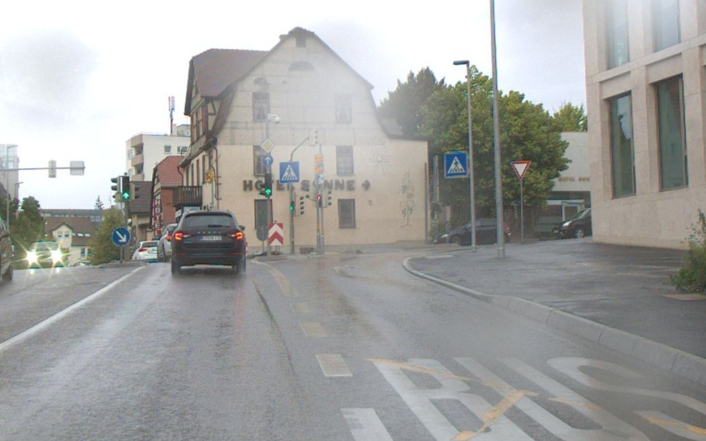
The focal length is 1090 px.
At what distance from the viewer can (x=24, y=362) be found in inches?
414

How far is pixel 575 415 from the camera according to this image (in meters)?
7.92

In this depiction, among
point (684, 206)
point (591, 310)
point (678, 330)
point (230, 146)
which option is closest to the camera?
point (678, 330)

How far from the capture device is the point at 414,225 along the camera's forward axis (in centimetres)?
6590

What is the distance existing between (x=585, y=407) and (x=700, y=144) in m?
24.6

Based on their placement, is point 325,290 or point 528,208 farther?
point 528,208

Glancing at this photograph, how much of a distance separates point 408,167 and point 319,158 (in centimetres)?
1249

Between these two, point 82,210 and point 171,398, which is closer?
point 171,398

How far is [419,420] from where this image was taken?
301 inches

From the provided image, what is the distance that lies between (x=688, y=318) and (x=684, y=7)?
21.6 meters

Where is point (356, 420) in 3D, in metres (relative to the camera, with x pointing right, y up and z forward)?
(0.02, -1.32, 7.59)

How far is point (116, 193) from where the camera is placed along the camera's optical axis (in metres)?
38.7

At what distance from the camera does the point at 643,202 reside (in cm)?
3422

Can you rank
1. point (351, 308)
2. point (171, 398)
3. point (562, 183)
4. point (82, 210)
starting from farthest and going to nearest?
point (562, 183)
point (351, 308)
point (82, 210)
point (171, 398)

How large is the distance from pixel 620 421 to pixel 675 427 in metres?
0.37

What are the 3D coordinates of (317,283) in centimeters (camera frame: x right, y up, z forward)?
(-131, -217, 3958)

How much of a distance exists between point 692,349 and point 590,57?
28.2 meters

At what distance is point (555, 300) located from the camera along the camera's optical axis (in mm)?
14987

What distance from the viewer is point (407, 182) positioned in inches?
2598

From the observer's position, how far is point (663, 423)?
7.60m

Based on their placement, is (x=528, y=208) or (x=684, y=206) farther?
(x=528, y=208)

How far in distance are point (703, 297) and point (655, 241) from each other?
18826 mm

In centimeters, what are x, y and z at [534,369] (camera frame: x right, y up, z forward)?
(164, -128, 999)
